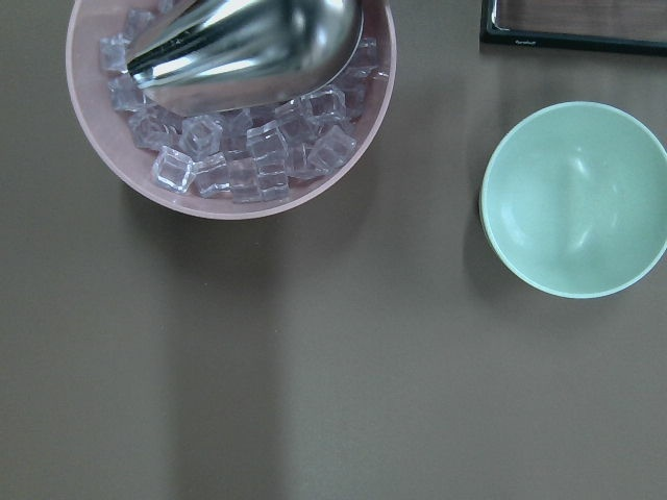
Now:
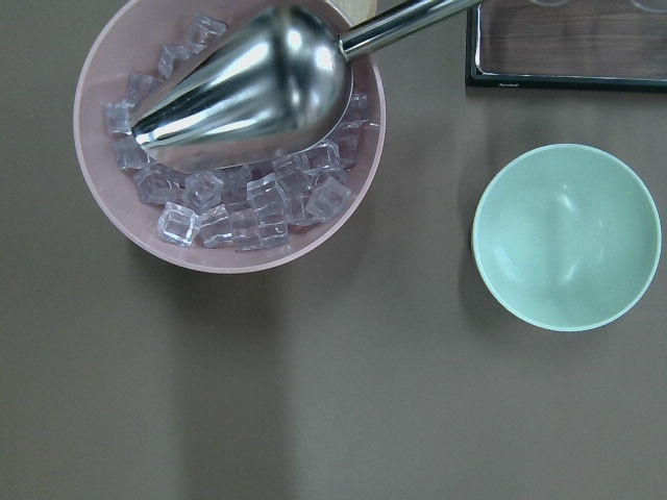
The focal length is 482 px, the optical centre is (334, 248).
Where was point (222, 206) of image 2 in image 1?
[220, 154]
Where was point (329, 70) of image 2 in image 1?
[339, 6]
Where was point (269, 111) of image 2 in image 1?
[272, 50]
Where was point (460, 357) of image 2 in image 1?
[462, 324]
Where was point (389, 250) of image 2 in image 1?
[393, 211]
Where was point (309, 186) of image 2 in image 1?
[312, 137]
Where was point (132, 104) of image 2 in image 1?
[129, 40]
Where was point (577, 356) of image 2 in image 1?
[584, 328]
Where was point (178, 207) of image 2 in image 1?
[174, 152]
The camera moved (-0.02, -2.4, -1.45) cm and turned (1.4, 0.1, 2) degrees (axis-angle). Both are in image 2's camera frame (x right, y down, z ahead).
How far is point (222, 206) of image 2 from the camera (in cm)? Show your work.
Same point in image 1: (220, 154)
Lens distortion: small
With the camera's turn undone = (220, 154) rotated by (-1.4, -0.1, -2) degrees = (217, 170)
Disparity in y = 170 − 206 = -36 px
Pixels from centre = 170 − 248 = -78 px
Depth = (focal length × move down − pixels from centre × move ahead) ÷ disparity = (482 × (-2.4) − (-78) × (-1.45)) ÷ (-36) = (-1156.8 − 113.1) ÷ (-36) = -1269.9 ÷ (-36) = 35.3 cm
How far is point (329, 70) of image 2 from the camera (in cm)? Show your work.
Same point in image 1: (339, 6)
Lens distortion: small
With the camera's turn undone = (339, 6) rotated by (-1.4, -0.1, -2) degrees = (330, 21)
Disparity in y = 21 − 70 = -49 px
Pixels from centre = 21 − 248 = -227 px
Depth = (focal length × move down − pixels from centre × move ahead) ÷ disparity = (482 × (-2.4) − (-227) × (-1.45)) ÷ (-49) = (-1156.8 − 329.15) ÷ (-49) = -1485.95 ÷ (-49) = 30.3 cm
